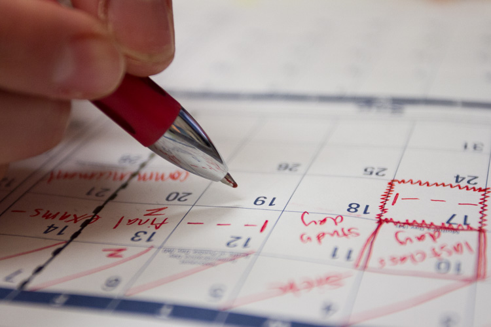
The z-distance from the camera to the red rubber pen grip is 166 mm.
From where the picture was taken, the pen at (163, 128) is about 167 mm away.
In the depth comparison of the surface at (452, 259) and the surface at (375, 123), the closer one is the surface at (452, 259).
